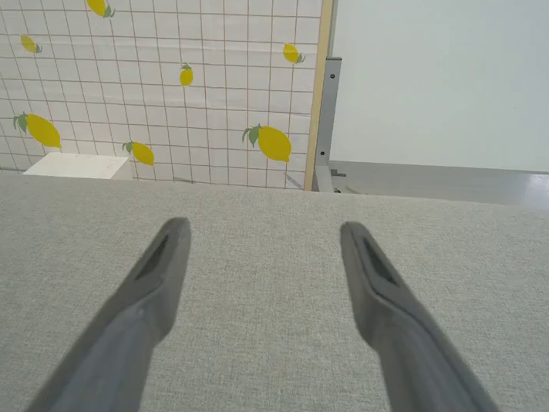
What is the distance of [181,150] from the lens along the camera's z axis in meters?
0.938

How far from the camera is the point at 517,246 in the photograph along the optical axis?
37.6 cm

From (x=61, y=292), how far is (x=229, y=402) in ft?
0.494

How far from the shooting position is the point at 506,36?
3.049 feet

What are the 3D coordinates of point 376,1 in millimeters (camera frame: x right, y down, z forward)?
(242, -485, 896)

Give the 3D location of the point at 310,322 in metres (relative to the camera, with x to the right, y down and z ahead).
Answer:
(0.025, 0.081, 0.270)

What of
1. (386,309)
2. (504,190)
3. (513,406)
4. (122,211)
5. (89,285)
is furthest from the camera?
(504,190)

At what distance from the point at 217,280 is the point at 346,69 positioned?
2.750 ft

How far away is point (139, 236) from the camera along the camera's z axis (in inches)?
13.24

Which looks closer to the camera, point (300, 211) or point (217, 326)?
point (217, 326)

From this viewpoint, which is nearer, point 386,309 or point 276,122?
point 386,309

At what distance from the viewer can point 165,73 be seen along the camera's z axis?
2.731 feet

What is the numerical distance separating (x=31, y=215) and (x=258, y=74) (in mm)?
594

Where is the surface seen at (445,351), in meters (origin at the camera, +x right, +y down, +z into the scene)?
(0.030, 0.026, 0.070)

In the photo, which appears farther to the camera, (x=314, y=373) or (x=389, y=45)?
(x=389, y=45)

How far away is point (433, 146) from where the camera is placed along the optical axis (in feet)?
3.600

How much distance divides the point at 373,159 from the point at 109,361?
1121 mm

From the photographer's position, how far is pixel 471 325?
0.280 metres

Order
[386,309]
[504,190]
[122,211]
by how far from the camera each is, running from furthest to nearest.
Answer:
1. [504,190]
2. [122,211]
3. [386,309]

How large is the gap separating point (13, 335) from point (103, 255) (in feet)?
0.289

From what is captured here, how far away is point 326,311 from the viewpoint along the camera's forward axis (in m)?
0.280

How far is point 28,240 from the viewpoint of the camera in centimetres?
32.2

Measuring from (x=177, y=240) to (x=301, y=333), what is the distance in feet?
0.623
